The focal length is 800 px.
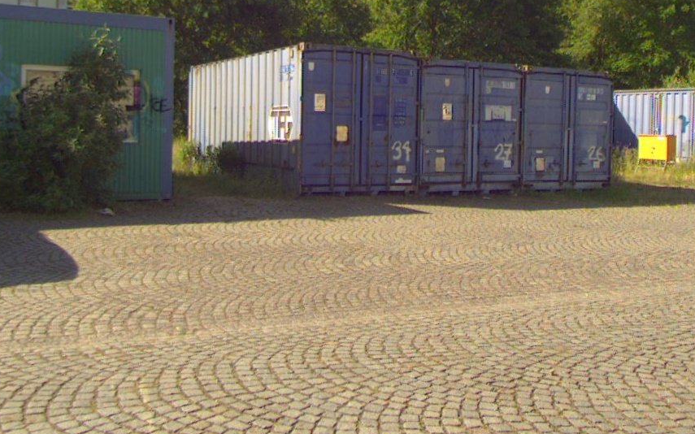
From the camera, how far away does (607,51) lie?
4706 cm

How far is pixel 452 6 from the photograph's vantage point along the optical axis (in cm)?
4344

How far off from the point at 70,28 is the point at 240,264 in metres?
6.61

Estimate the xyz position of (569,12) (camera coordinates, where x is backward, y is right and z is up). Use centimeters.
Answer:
(-5070, 1432, 1264)

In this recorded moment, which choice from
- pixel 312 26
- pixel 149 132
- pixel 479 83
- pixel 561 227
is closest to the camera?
pixel 561 227

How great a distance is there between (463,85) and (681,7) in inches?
1411

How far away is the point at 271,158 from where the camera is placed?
50.2ft

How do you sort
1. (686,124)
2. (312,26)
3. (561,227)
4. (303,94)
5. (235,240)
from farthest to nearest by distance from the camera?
1. (312,26)
2. (686,124)
3. (303,94)
4. (561,227)
5. (235,240)

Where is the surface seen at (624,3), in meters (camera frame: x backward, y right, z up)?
(-48.12, 16.98, 12.55)

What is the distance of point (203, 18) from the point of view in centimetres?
3143

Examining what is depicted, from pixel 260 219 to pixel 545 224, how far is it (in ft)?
13.2

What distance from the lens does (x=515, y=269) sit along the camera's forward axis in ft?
27.6

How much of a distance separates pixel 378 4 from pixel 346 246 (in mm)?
34555

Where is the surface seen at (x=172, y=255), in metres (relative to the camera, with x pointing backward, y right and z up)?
(-8.44, -1.83, -0.38)

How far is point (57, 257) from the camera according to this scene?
817 centimetres

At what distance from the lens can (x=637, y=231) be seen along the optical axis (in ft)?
37.1

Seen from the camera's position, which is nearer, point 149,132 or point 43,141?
point 43,141

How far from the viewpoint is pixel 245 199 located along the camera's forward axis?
1334 cm

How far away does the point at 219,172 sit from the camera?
15435 millimetres

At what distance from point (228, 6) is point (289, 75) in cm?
1830

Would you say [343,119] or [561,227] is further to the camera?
[343,119]

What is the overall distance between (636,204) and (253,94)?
7.60 metres

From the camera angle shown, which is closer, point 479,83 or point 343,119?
point 343,119
